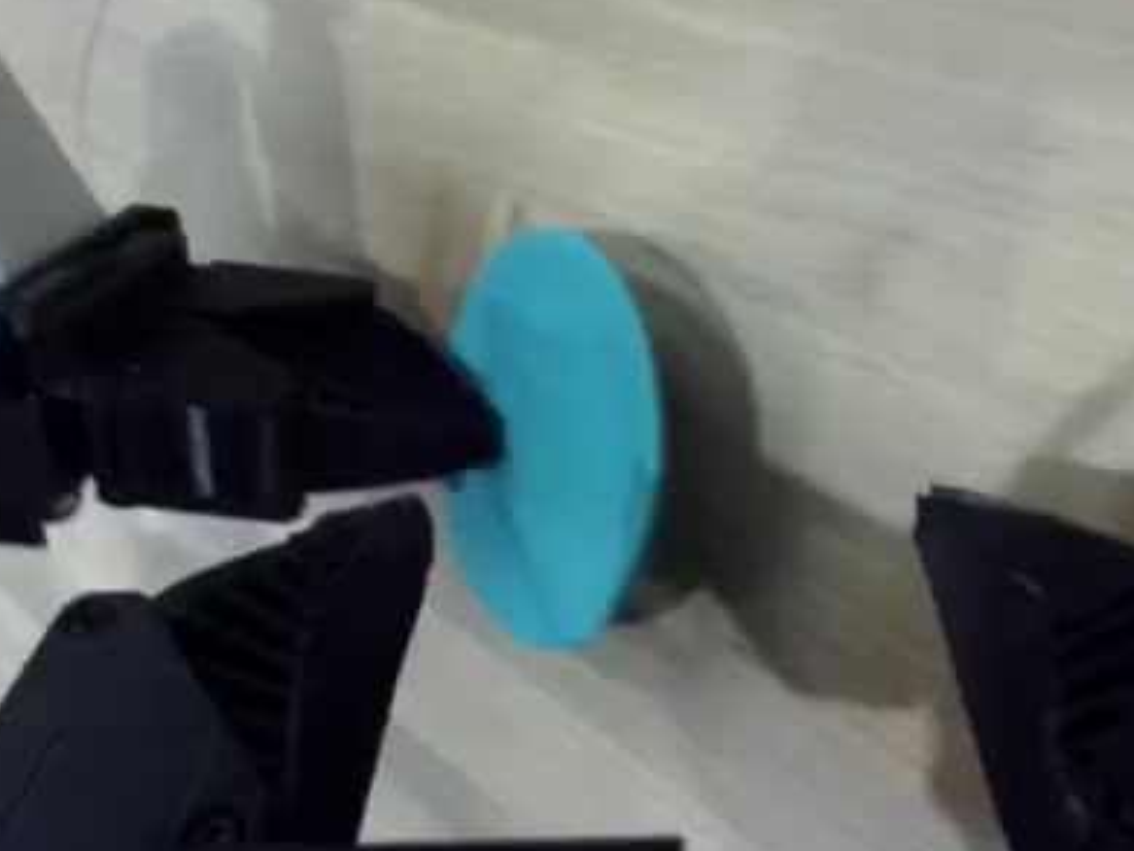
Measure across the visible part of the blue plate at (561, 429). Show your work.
True span: about 11.2 cm
Opposite edges: (544, 648), (566, 232)
Span in the image = sqrt((566 - 544)^2 + (648 - 232)^2) = 417 px
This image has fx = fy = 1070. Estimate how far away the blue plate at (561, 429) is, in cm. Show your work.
Depth = focal length * true span / span in the image = 1070 * 11.2 / 417 = 28.7 cm
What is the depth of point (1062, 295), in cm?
23.7
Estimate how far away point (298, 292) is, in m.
0.322
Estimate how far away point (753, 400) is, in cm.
28.1
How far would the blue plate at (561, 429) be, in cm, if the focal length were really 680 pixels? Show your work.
Depth = focal length * true span / span in the image = 680 * 11.2 / 417 = 18.3 cm
